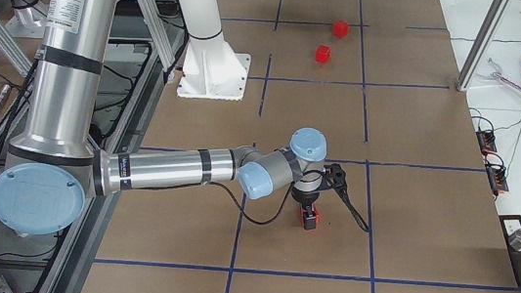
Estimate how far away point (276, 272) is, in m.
1.019
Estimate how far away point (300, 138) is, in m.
0.753
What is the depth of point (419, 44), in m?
1.621
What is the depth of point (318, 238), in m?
1.078
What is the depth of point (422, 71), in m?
1.509
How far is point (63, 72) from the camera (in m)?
0.541
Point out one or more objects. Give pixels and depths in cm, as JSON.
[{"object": "red block", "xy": [323, 53], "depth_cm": 151.8}, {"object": "white central pedestal column", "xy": [211, 69], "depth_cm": 137.6}, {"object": "red block far left side", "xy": [340, 27], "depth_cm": 162.1}, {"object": "reacher grabber stick", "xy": [498, 74], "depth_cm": 164.1}, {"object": "metal cup", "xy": [520, 239], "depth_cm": 108.5}]
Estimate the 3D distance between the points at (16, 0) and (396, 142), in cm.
175.2
